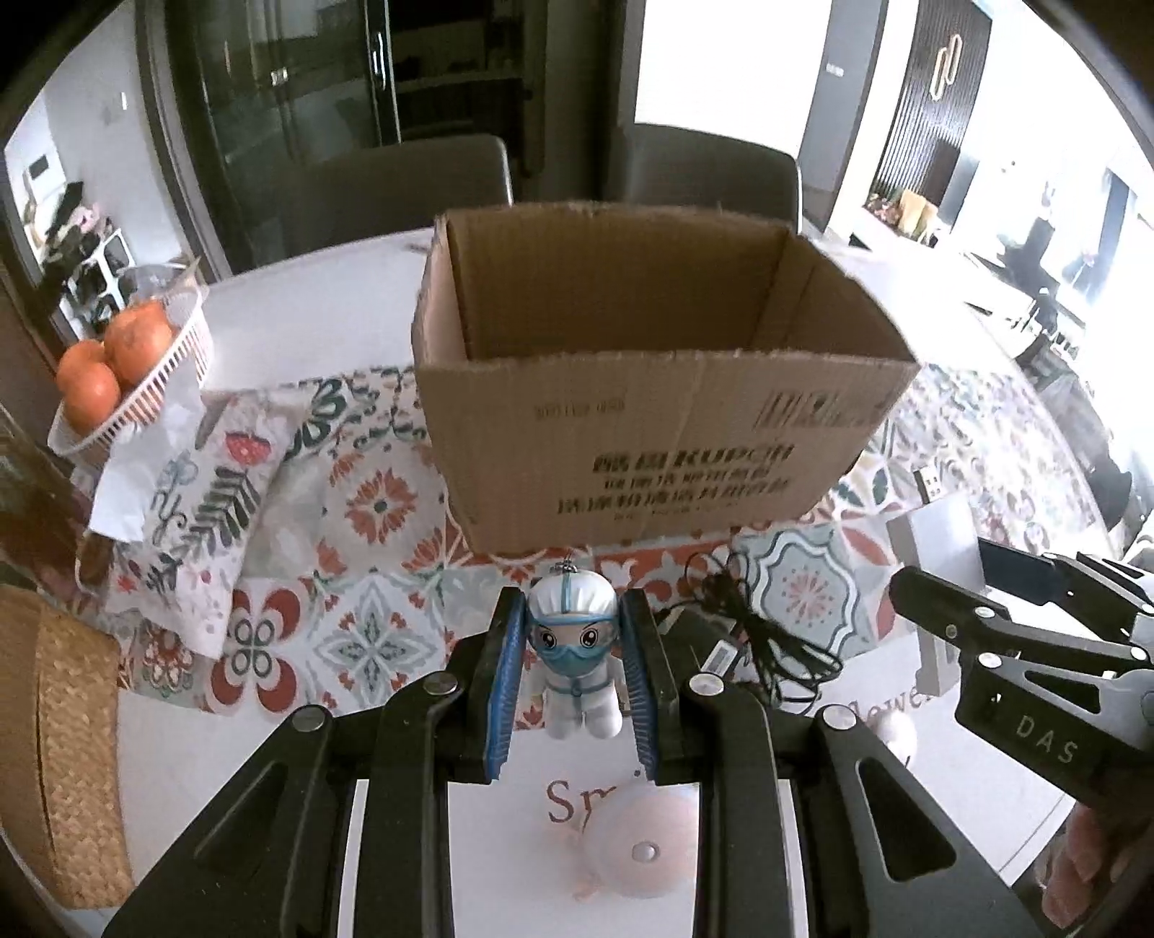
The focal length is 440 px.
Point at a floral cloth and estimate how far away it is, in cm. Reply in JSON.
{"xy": [362, 581], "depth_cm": 25.6}
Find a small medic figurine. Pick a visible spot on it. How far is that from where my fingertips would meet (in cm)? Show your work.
Where the fingertips would meet: pixel (571, 606), depth ≈ 13.1 cm
Small medic figurine: pixel (570, 604), depth ≈ 11.0 cm
Ahead = object depth - fingertip depth = 11.0 - 13.1 = -2.1 cm
Right of the fingertips ≈ 0.0 cm
Down from the fingertips ≈ -0.6 cm
Total distance = √(ahead² + right² + down²) = √((-2.1)² + 0.0² + (-0.6)²) = 2.2 cm
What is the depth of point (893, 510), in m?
0.298
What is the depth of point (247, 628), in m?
0.231
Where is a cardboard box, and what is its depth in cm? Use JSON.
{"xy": [622, 372], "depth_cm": 14.8}
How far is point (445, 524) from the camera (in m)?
0.280
